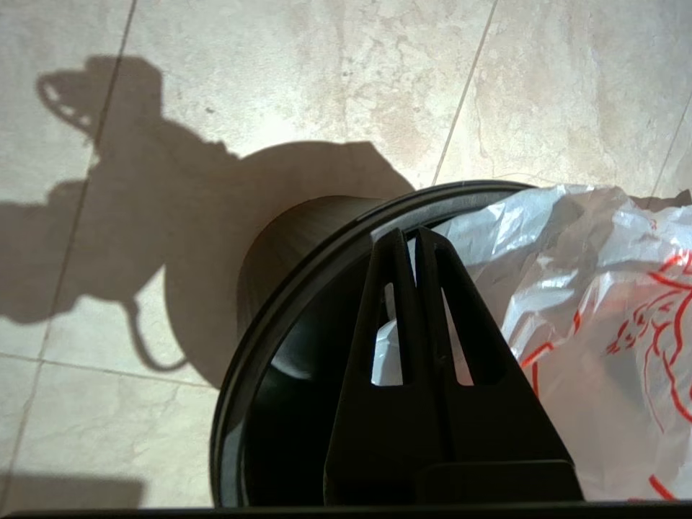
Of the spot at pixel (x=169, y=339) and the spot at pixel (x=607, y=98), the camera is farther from the spot at pixel (x=607, y=98).
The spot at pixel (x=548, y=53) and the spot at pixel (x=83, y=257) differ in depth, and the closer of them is the spot at pixel (x=83, y=257).
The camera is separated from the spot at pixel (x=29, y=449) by 42.5 cm.
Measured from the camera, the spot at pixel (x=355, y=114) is 46.7 cm away.
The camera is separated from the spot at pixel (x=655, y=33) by 50.8 cm.
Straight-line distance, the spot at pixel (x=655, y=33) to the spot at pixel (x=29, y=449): 76.4 cm.
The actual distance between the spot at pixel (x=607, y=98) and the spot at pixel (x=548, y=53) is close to 9.6 cm.
